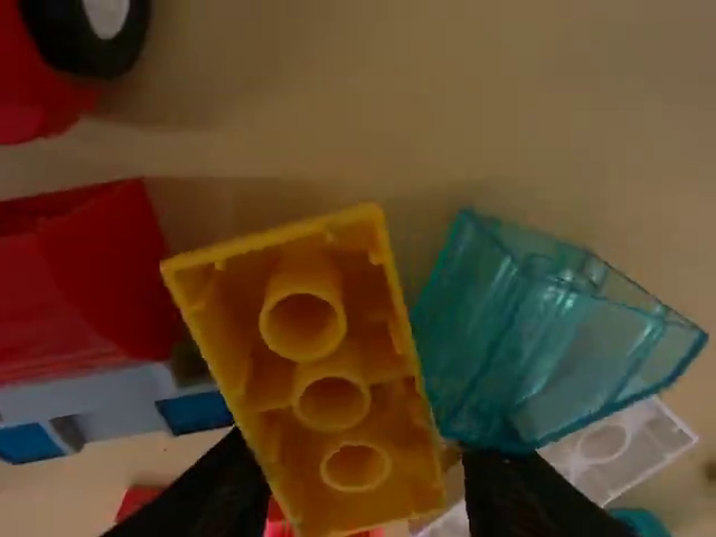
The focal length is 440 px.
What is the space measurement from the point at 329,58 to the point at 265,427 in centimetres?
6.3

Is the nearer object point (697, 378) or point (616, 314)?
point (616, 314)

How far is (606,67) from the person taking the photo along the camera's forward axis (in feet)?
0.255

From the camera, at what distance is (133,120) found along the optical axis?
0.074 m

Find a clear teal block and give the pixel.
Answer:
[537, 335]

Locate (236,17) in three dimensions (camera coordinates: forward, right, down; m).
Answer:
(0.069, -0.021, -0.041)

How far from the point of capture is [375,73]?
2.92 inches

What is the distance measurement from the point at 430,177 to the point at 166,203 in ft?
0.161

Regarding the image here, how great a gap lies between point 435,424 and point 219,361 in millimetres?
37

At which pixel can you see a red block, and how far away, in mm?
[84, 286], 57 mm

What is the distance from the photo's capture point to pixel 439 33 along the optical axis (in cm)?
7.3

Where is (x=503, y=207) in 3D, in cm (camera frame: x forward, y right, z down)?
(8.6, 2.7, -1.3)

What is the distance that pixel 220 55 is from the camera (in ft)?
0.233

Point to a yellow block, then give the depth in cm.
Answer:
[393, 421], 7.8 cm

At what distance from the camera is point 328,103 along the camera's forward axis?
7.6cm

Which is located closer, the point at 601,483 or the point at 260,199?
the point at 260,199

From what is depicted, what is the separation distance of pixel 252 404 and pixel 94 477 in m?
0.063

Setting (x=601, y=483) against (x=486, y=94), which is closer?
(x=486, y=94)

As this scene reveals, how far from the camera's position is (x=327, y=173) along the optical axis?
0.264 feet

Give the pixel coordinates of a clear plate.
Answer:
(610, 452)

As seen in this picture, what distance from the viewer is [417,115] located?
7.8 cm
